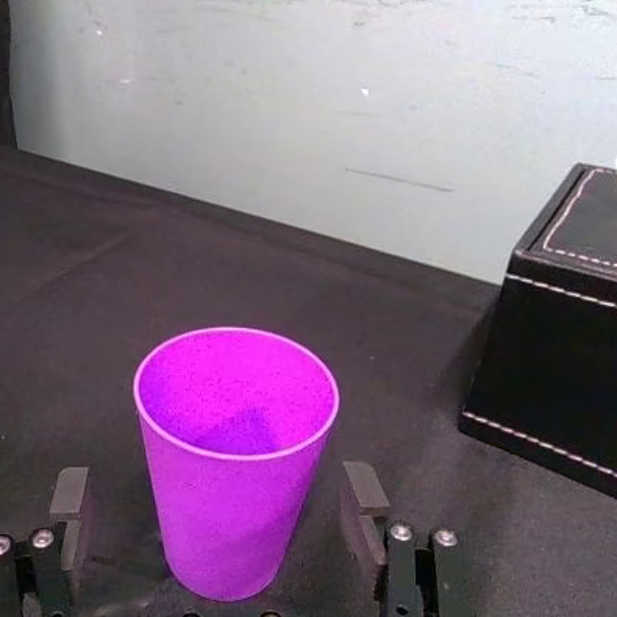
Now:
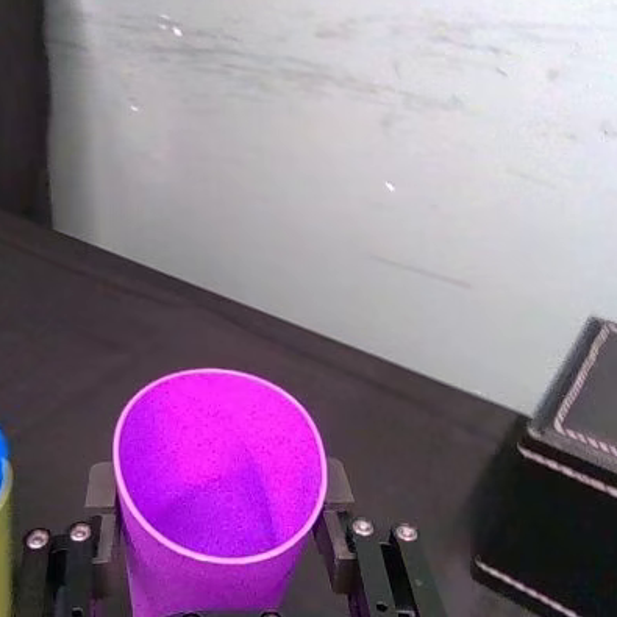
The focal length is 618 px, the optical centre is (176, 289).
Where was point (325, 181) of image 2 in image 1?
[298, 92]
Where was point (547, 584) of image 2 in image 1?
[536, 423]
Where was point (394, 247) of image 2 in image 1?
[371, 156]
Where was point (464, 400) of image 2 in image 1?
[446, 277]
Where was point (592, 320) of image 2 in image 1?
[578, 166]
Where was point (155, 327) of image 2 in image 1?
[123, 227]
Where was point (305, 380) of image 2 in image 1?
[281, 266]
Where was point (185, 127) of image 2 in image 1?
[152, 47]
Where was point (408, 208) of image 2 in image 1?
[384, 113]
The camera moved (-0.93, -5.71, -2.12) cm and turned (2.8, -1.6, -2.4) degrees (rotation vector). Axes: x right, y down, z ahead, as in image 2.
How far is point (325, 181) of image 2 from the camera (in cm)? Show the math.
In image 1: (298, 92)
Lens distortion: small
Without the rotation = (298, 92) rotated by (-2.8, 1.6, 2.4) degrees = (322, 129)
Disparity in y = 129 - 181 = -52 px
Pixels from centre = 129 - 289 = -160 px
Depth = (focal length * move down - pixels from centre * move ahead) / disparity = (618 * (-5.71) - (-160) * (-2.12)) / (-52) = (-3528.78 - 339.2) / (-52) = -3867.98 / (-52) = 74.4 cm
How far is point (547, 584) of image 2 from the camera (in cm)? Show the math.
In image 1: (536, 423)
Lens distortion: small
Without the rotation = (536, 423) rotated by (-2.8, 1.6, 2.4) degrees = (557, 473)
Disparity in y = 473 - 584 = -111 px
Pixels from centre = 473 - 289 = 184 px
Depth = (focal length * move down - pixels from centre * move ahead) / disparity = (618 * (-5.71) - 184 * (-2.12)) / (-111) = (-3528.78 - (-390.08)) / (-111) = -3138.7 / (-111) = 28.3 cm
